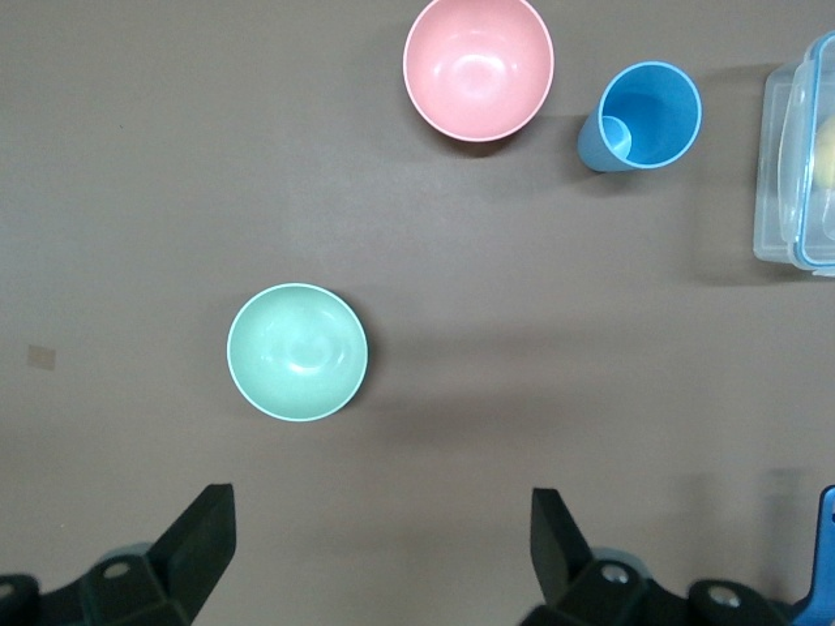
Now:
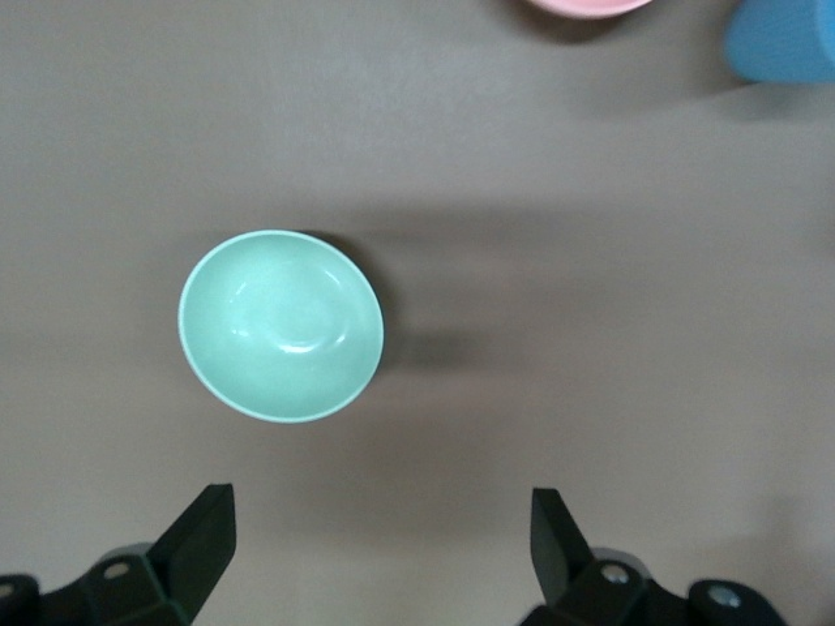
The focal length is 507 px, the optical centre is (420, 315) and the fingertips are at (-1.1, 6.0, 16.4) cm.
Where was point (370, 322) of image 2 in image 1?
[359, 347]
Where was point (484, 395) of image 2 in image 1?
[447, 404]
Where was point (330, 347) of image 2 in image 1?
[330, 368]
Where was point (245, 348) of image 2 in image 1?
[271, 370]
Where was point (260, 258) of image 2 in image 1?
[282, 305]
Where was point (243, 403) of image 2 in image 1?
[268, 407]
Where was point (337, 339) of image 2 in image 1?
[335, 363]
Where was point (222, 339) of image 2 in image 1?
[255, 365]
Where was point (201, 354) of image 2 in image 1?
[241, 374]
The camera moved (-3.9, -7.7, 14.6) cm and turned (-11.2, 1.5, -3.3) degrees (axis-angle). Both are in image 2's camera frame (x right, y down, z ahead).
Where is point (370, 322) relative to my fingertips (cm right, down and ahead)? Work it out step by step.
Match in image 1: (359, 347)
Lens distortion: small
Corrected for the turn = (359, 347) rotated by (11.2, -1.5, 3.3) degrees = (346, 243)
Shift in y = 243 − 322 = -79 px
Pixels from centre = 243 − 315 = -72 px
Depth = (focal length × move down − pixels from centre × move ahead) ÷ shift = (507 × (-7.7) − (-72) × 14.6) ÷ (-79) = (-3903.9 − (-1051.2)) ÷ (-79) = -2852.7 ÷ (-79) = 36.1 cm
Right of the camera = (x − centre x) × depth ÷ focal length = (370 − 420) × 36.1 ÷ 507 = -3.6 cm
Down from the camera = (y − centre y) × depth ÷ focal length = (322 − 315) × 36.1 ÷ 507 = 0.5 cm
Offset = (right, down, depth) − fingertips = (-3.6, 0.5, 36.1) − (-1.1, 6.0, 16.4) = (-2.5, -5.5, 19.7) cm
Between the fingers? no
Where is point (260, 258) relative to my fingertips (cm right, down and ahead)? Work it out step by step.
Match in image 1: (282, 305)
Lens distortion: small
Corrected for the turn = (282, 305) rotated by (11.2, -1.5, 3.3) degrees = (268, 195)
Shift in y = 195 − 258 = -63 px
Pixels from centre = 195 − 315 = -120 px
Depth = (focal length × move down − pixels from centre × move ahead) ÷ shift = (507 × (-7.7) − (-120) × 14.6) ÷ (-63) = (-3903.9 − (-1752)) ÷ (-63) = -2151.9 ÷ (-63) = 34.2 cm
Right of the camera = (x − centre x) × depth ÷ focal length = (260 − 420) × 34.2 ÷ 507 = -10.8 cm
Down from the camera = (y − centre y) × depth ÷ focal length = (258 − 315) × 34.2 ÷ 507 = -3.8 cm
Offset = (right, down, depth) − fingertips = (-10.8, -3.8, 34.2) − (-1.1, 6.0, 16.4) = (-9.7, -9.8, 17.8) cm
Between the fingers? no
